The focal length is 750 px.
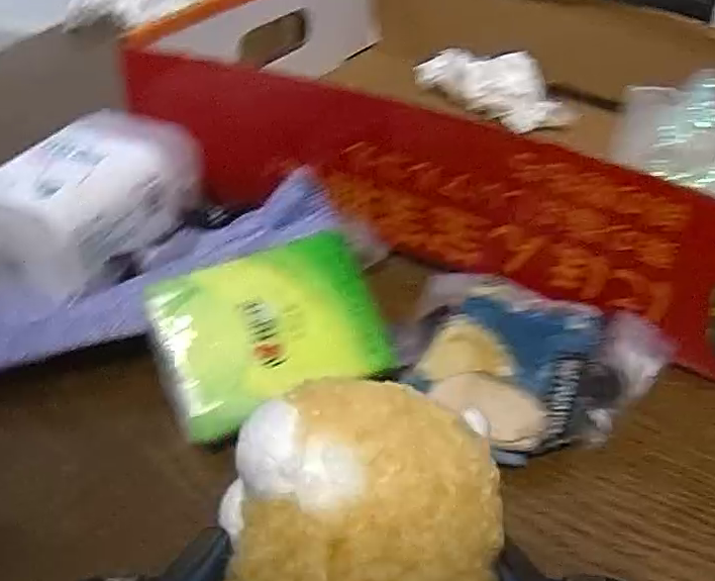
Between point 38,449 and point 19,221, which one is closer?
point 38,449

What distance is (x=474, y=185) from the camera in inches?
10.18

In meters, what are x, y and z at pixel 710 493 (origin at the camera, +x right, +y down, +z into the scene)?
(0.112, 0.062, 0.212)

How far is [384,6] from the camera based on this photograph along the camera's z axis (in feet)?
1.577

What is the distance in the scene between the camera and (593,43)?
42.5 cm

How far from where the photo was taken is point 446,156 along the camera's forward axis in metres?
0.258

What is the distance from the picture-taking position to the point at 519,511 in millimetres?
207

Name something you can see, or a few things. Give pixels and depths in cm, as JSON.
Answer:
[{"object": "green packet", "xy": [272, 326], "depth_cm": 22.3}, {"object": "fuzzy yellow plush toy", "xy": [363, 549], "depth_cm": 9.9}]

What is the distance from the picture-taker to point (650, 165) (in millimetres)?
307

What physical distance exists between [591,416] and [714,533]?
53mm

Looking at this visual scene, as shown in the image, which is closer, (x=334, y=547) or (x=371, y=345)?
(x=334, y=547)

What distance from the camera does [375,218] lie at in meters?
0.291

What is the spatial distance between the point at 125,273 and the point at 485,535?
18.1cm

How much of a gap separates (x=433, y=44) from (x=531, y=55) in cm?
6.7

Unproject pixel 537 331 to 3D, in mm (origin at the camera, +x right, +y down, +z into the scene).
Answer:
(59, 13, 242)

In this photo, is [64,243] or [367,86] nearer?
[64,243]

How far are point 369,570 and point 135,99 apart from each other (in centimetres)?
27.4

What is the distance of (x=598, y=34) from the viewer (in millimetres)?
421
